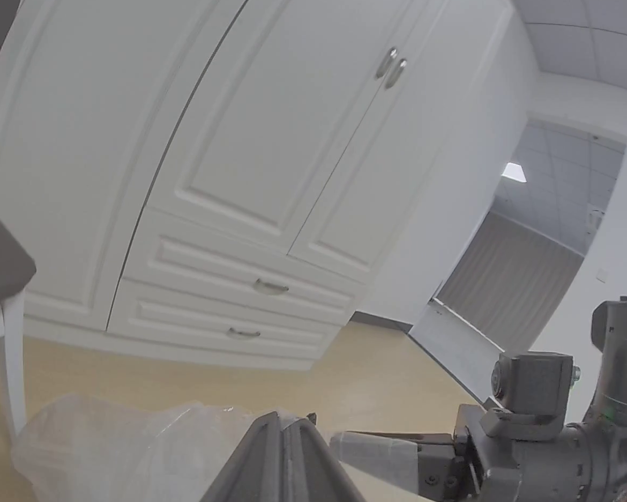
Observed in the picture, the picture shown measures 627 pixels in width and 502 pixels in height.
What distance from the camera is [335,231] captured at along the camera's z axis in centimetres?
83.7

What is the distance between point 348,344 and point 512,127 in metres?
2.355

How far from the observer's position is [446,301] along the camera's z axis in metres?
6.353

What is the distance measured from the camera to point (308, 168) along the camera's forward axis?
704 millimetres

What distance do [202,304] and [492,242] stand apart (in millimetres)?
7104

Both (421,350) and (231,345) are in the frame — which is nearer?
(231,345)

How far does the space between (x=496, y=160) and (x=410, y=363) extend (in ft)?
6.074

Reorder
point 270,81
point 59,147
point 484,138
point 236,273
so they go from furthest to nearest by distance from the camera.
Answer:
point 484,138 → point 236,273 → point 270,81 → point 59,147

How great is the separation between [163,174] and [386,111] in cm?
61.1

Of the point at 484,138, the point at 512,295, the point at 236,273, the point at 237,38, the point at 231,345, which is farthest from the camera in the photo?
the point at 512,295

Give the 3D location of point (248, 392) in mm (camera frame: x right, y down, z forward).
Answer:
(-203, 453, 807)

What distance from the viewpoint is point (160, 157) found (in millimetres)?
511

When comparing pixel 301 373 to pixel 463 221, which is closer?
pixel 301 373

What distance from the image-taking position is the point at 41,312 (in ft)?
1.555

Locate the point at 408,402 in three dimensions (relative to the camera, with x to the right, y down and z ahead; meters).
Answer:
(0.520, 0.783, 1.314)

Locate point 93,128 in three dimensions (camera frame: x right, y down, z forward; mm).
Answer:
(-413, -248, 416)

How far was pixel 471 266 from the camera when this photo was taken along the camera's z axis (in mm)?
6261

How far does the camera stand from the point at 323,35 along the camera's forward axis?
22.37 inches

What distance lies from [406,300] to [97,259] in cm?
225.7

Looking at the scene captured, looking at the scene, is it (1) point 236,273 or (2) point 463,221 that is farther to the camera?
(2) point 463,221

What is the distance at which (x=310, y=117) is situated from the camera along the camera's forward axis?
0.646 metres

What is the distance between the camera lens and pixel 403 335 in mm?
2481

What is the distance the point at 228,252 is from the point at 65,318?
46.1 cm
